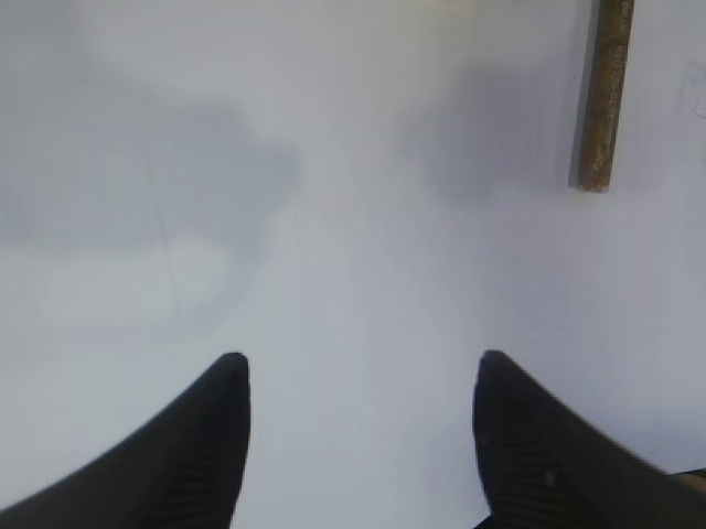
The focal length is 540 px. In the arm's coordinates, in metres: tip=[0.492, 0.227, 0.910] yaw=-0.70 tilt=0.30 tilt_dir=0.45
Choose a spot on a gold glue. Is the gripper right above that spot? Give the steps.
Gold glue: at (605, 89)
Going straight down, the gripper lands at: (321, 286)
Gap right in the image: about 0.132 m
Gap up in the image: about 0.094 m
Image right, in the arm's axes = (cos(yaw), sin(yaw)) = (cos(-0.70), sin(-0.70)) = (0.765, -0.644)
Image up, in the arm's axes = (-sin(yaw), cos(yaw)) = (0.644, 0.765)
Move = gap right * image right + gap up * image up = 0.132 * (0.765, -0.644) + 0.094 * (0.644, 0.765) = (0.162, -0.013) m
Target = tip + move = (0.492, 0.227) + (0.162, -0.013) = (0.654, 0.214) m
Length of the move = sqrt(0.162^2 + (-0.013)^2) = 0.163 m
Lined up (within 0.02 m)? 0.163 >= 0.02, so no
